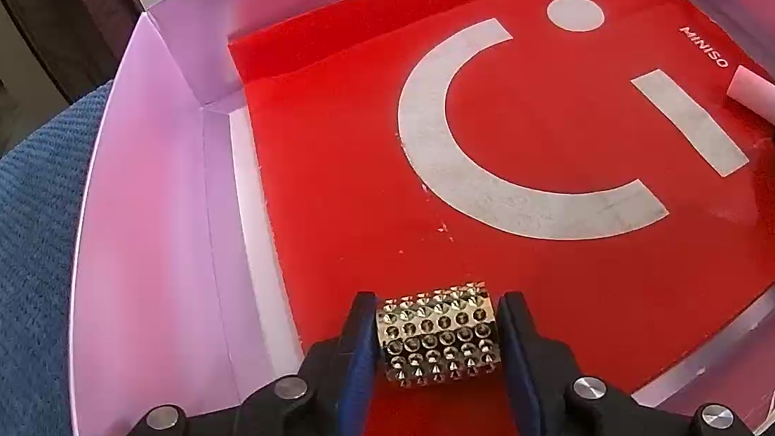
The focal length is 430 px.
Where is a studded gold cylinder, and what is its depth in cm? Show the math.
Location: (441, 335)
Endpoints: (381, 348), (496, 324)
Size in pixels = sqrt((496 - 381)^2 + (348 - 324)^2) = 117 px
Actual size: about 2.9 cm
Depth = focal length * actual size / size in pixels = 430 * 2.9 / 117 = 10.7 cm
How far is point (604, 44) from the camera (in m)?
0.20
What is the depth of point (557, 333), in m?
0.12
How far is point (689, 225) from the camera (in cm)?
13.9
